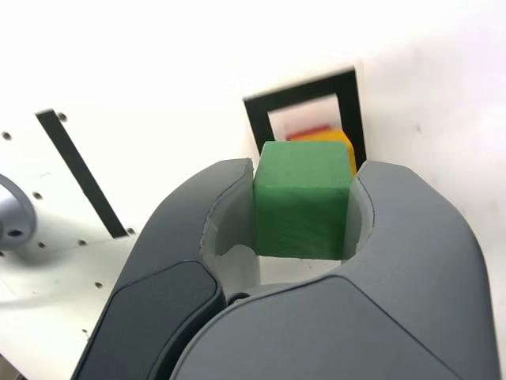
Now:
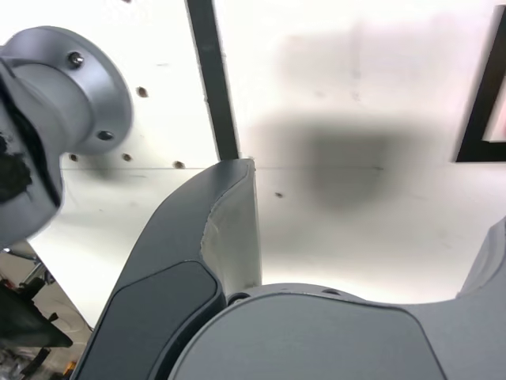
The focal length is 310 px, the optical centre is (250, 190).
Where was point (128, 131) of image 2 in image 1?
[35, 226]
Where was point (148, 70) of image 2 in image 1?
[36, 180]
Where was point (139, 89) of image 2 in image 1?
[35, 194]
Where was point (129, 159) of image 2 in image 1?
[43, 246]
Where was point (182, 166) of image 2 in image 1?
[85, 243]
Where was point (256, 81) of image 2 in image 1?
[113, 172]
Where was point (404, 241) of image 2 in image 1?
[275, 265]
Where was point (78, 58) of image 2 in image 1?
out of view
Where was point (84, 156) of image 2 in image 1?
[7, 251]
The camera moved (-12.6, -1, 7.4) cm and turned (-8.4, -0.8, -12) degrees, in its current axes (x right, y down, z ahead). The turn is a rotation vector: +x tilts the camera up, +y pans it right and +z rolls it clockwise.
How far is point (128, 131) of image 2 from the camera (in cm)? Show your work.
Same point in image 1: (35, 226)
Lens distortion: small
Corrected for the turn = (35, 226) rotated by (8.4, 0.8, 12) degrees = (42, 136)
Parallax in x = 42 − 128 = -86 px
Pixels from centre = 42 − 250 = -208 px
Depth = (focal length × move right − pixels from centre × move ahead) ÷ parallax = (310 × (-12.6) − (-208) × 7.4) ÷ (-86) = (-3906 − (-1539.2)) ÷ (-86) = -2366.8 ÷ (-86) = 27.5 cm
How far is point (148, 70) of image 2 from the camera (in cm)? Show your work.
Same point in image 1: (36, 180)
Lens distortion: small
Corrected for the turn = (36, 180) rotated by (8.4, 0.8, 12) degrees = (48, 90)
Parallax in x = 48 − 148 = -100 px
Pixels from centre = 48 − 250 = -202 px
Depth = (focal length × move right − pixels from centre × move ahead) ÷ parallax = (310 × (-12.6) − (-202) × 7.4) ÷ (-100) = (-3906 − (-1494.8)) ÷ (-100) = -2411.2 ÷ (-100) = 24.1 cm
